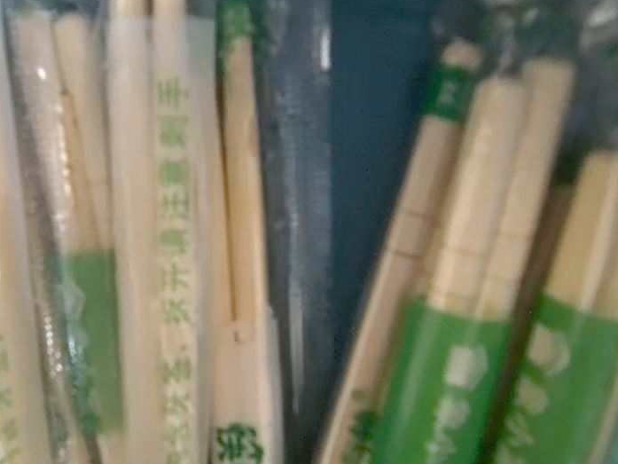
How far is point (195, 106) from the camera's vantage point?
2.91 inches

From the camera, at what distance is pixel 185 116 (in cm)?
7.3

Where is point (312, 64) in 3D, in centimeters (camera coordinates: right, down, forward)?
(0.0, -2.0, 7.9)

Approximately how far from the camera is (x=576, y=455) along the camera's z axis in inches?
3.49

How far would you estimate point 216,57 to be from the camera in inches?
2.98

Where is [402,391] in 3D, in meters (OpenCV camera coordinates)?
(0.011, 0.020, 0.084)

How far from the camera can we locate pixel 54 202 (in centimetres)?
7.3

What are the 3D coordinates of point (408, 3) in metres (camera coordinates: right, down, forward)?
(0.011, -0.026, 0.080)

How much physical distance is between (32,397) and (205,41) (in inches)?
1.99

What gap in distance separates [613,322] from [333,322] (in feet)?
0.109

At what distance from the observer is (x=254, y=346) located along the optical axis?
0.272ft

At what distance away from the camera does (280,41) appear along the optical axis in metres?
0.078

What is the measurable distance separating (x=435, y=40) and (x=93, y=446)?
68 mm

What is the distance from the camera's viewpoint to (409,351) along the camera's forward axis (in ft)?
0.274

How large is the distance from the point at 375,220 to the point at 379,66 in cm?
1.9

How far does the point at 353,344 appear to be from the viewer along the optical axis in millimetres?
87
